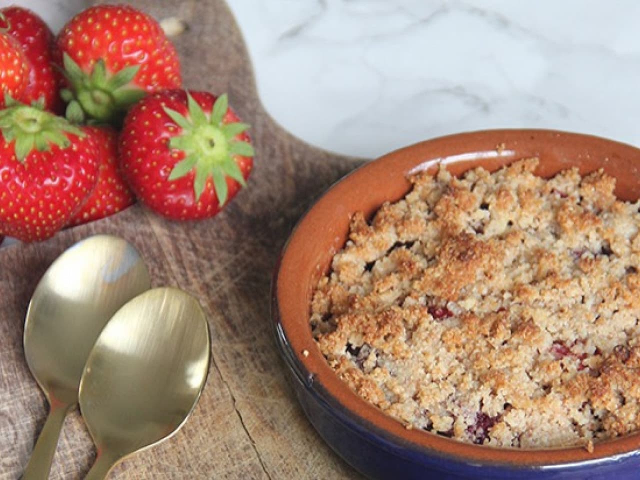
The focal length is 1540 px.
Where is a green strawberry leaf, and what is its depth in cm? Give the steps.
Position in the image: (220, 186)
Edge pixels: (217, 168), (223, 205)
Size in the image = sqrt((223 - 217)**2 + (205 - 168)**2) = 37 px
True size ~ 1.1 cm
Distance from the camera = focal length * true size / size in the image = 1540 * 1.1 / 37 = 45.8 cm
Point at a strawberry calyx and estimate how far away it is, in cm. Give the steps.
Position in the image: (208, 147)
Edge pixels: (188, 92), (223, 203)
Size in the image = sqrt((223 - 188)**2 + (203 - 92)**2) = 116 px
True size ~ 3.3 cm
Distance from the camera = focal length * true size / size in the image = 1540 * 3.3 / 116 = 43.8 cm
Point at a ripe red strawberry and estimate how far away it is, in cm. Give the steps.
Position in the image: (185, 153)
Edge pixels: (127, 116), (240, 187)
Size in the image = sqrt((240 - 127)**2 + (187 - 116)**2) = 133 px
True size ~ 3.8 cm
Distance from the camera = focal length * true size / size in the image = 1540 * 3.8 / 133 = 44.0 cm
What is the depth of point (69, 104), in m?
0.454
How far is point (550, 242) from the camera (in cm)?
41.5
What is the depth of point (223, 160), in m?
0.438
